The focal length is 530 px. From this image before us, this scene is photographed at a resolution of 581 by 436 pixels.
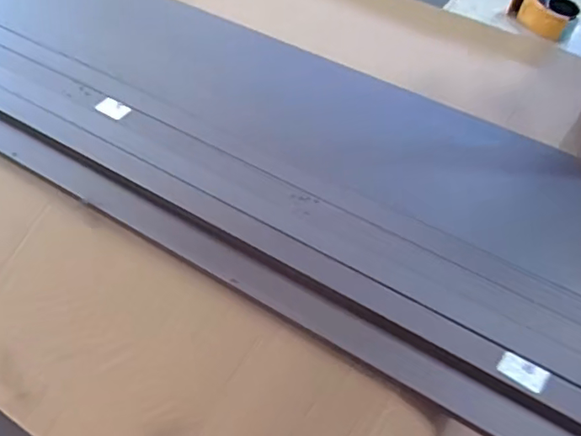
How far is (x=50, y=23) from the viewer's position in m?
1.241

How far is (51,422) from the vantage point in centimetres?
77.8

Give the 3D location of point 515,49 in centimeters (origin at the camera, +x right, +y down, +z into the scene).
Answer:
(53.2, -38.8, 136.1)

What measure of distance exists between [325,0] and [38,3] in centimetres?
69.3

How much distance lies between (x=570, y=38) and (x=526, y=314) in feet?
2.660

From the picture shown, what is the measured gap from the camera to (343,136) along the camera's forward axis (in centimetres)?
99.4

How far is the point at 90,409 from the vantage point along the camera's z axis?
0.780 meters

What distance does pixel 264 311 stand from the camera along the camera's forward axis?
31.78 inches

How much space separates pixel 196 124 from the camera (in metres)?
1.020

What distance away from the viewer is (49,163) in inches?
38.11

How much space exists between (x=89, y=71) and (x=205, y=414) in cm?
74.8

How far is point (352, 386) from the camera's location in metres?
0.740

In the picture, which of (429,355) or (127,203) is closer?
(429,355)

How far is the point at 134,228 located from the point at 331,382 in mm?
412

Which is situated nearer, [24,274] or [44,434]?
[44,434]

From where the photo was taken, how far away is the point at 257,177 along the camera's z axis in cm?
94.5

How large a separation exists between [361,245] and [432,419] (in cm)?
30.7

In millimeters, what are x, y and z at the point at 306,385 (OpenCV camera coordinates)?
(23, 248, 757)

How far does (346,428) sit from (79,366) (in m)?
0.432

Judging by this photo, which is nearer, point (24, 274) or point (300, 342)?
point (300, 342)

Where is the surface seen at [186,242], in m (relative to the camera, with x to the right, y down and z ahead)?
(-0.170, 0.045, 0.858)
